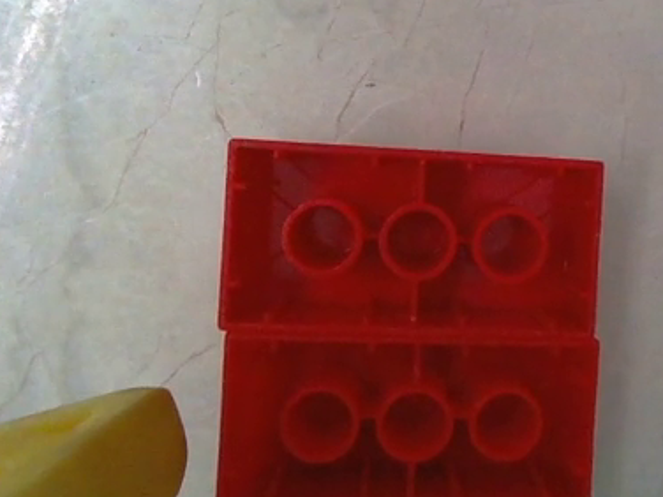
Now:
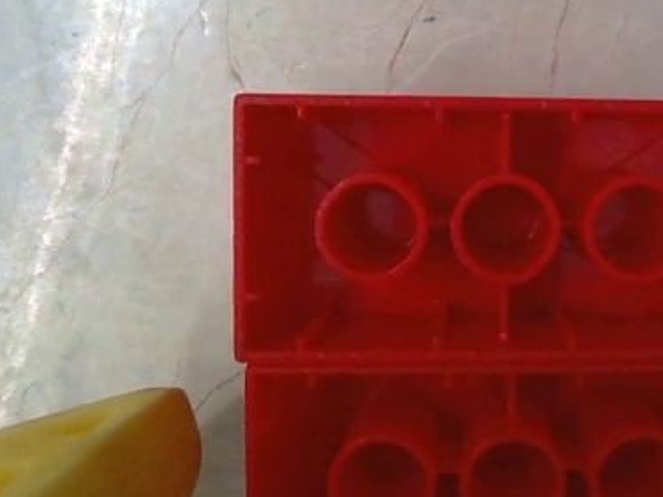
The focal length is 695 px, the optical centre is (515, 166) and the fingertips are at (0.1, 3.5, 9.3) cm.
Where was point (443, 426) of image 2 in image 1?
[365, 386]
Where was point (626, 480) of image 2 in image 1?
[496, 424]
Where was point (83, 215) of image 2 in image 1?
[91, 221]
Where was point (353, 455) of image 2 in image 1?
[300, 401]
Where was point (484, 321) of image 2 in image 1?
[399, 310]
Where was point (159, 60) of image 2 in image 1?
[160, 105]
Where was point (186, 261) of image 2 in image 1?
[170, 260]
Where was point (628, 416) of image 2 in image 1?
[498, 378]
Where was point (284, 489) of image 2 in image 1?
[248, 424]
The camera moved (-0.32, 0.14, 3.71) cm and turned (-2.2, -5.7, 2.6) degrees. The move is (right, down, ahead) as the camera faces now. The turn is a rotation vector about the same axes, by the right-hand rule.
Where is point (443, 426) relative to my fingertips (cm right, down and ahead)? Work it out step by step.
In image 1: (365, 386)
Lens distortion: small
Without the rotation = (365, 386) rotated by (2.2, 5.7, -2.6) degrees = (447, 359)
Parallax in y = 359 - 426 = -67 px
Pixels from centre = 359 - 166 = 193 px
Depth = (focal length * move down - pixels from centre * move ahead) / parallax = (695 * 0.14 - 193 * 3.71) / (-67) = (97.3 - 716.03) / (-67) = -618.73 / (-67) = 9.2 cm
Right of the camera = (x - centre x) * depth / focal length = (443 - 515) * 9.2 / 695 = -1.0 cm
Down from the camera = (y - centre y) * depth / focal length = (426 - 166) * 9.2 / 695 = 3.4 cm
From the fingertips = (right, down, depth) - fingertips = (-1.0, 3.4, 9.2) - (0.1, 3.5, 9.3) = (-1.1, -0.1, -0.1) cm
Between the fingers? yes
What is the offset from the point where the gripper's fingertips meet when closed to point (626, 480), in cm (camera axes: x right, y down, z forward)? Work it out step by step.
In image 1: (496, 424)
Lens distortion: small
Without the rotation = (496, 424) rotated by (2.2, 5.7, -2.6) degrees = (576, 394)
Parallax in y = 394 - 480 = -86 px
Pixels from centre = 394 - 166 = 228 px
Depth = (focal length * move down - pixels from centre * move ahead) / parallax = (695 * 0.14 - 228 * 3.71) / (-86) = (97.3 - 845.88) / (-86) = -748.58 / (-86) = 8.7 cm
Right of the camera = (x - centre x) * depth / focal length = (626 - 515) * 8.7 / 695 = 1.4 cm
Down from the camera = (y - centre y) * depth / focal length = (480 - 166) * 8.7 / 695 = 3.9 cm
From the fingertips = (right, down, depth) - fingertips = (1.4, 3.9, 8.7) - (0.1, 3.5, 9.3) = (1.3, 0.4, -0.6) cm
Between the fingers? yes
